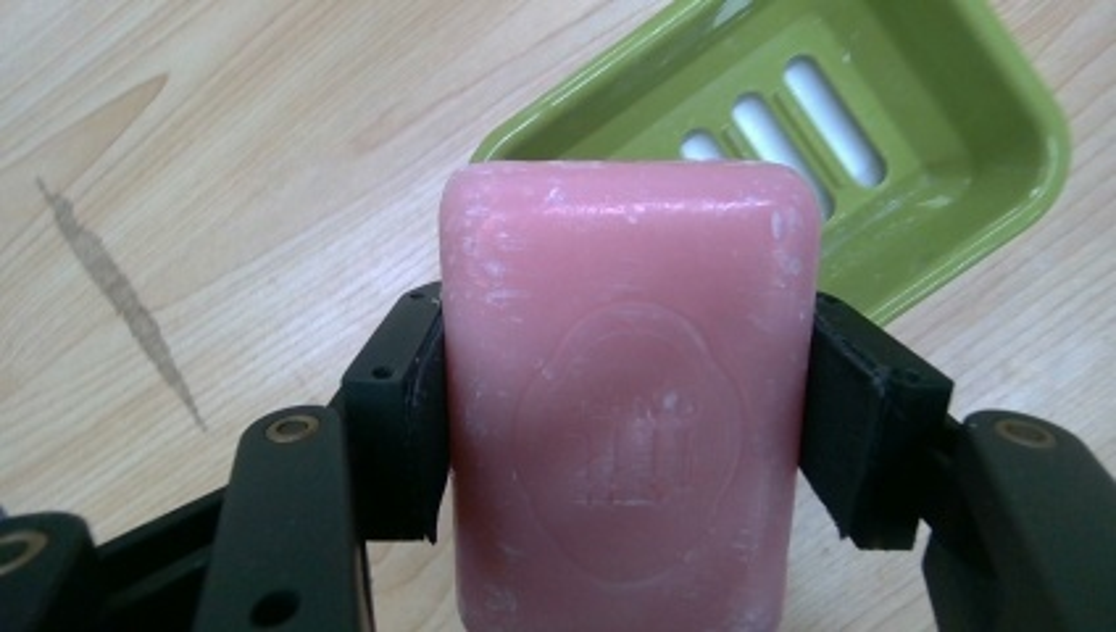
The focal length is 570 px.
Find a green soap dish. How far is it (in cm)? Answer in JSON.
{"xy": [880, 93], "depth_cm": 15.7}
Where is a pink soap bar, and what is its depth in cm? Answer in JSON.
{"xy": [630, 269], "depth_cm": 7.3}
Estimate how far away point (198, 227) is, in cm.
17.6
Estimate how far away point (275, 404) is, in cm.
17.9
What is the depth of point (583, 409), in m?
0.076
